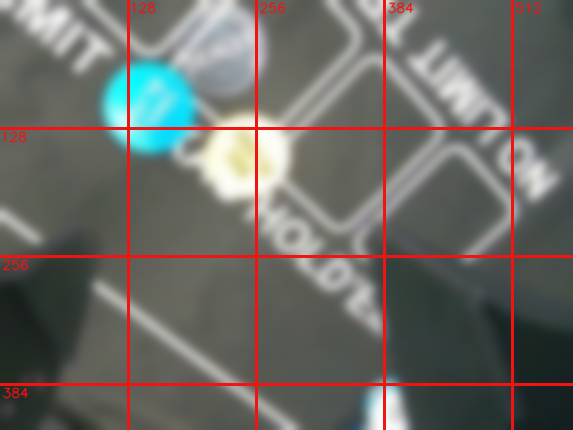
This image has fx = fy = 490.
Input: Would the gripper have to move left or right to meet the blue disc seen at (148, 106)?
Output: left
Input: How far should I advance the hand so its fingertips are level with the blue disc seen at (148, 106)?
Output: 11.8 cm
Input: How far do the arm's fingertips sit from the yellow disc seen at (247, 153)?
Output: 13.6 cm
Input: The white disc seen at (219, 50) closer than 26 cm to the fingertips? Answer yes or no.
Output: yes
